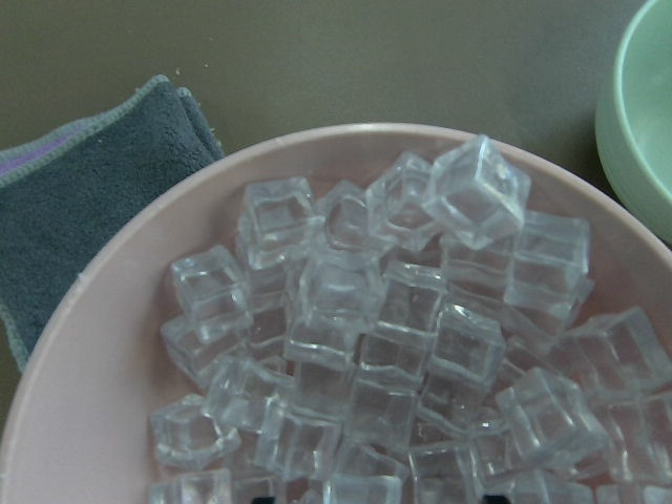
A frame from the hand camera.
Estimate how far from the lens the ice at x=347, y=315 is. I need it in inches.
6.8 inches
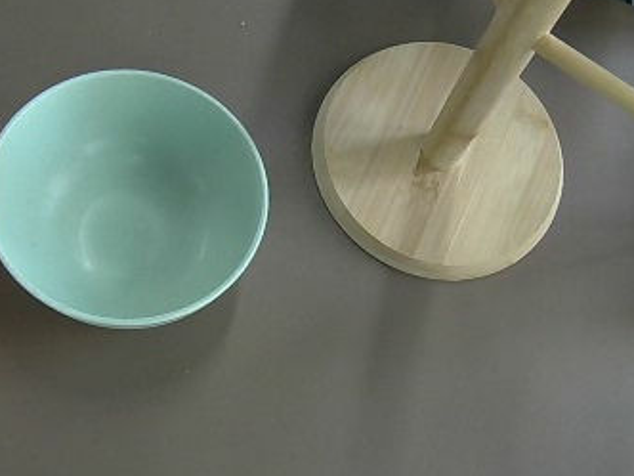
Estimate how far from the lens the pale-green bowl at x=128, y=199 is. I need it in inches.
18.7 inches
